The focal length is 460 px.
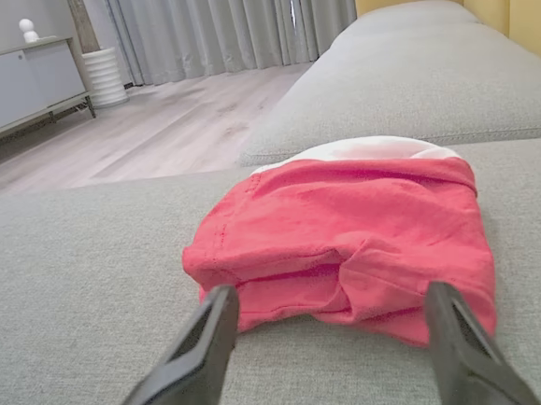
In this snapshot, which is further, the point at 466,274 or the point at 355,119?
the point at 355,119

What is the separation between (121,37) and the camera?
13.684 feet

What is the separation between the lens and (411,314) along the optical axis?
20.0cm

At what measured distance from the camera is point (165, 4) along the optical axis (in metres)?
3.98

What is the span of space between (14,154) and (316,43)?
2286mm

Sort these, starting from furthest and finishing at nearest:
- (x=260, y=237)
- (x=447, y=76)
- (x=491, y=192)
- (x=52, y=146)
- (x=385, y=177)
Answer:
(x=52, y=146), (x=447, y=76), (x=491, y=192), (x=385, y=177), (x=260, y=237)

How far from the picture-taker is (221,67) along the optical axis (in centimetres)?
406.3

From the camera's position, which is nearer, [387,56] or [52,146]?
[387,56]

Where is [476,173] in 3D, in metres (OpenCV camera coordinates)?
(0.169, -0.025, 0.368)

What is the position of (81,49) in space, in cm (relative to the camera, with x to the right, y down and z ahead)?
(-128.9, -104.1, 347.8)

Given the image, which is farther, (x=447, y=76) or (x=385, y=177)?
(x=447, y=76)

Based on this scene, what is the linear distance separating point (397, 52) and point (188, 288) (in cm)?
91.6

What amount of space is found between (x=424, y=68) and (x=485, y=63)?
10.9 cm

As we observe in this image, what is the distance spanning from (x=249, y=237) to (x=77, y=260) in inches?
6.87

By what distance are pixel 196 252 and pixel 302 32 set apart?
3.81 m

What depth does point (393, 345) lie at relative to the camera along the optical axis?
211 mm

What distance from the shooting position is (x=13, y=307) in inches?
12.56

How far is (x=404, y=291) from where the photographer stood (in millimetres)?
192

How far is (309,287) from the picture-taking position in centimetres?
22.1

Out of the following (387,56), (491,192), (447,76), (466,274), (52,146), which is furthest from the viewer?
(52,146)

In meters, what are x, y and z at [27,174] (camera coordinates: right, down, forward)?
(-1.100, -0.121, 2.255)

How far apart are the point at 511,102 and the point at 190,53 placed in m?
3.75

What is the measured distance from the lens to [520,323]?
0.20 m
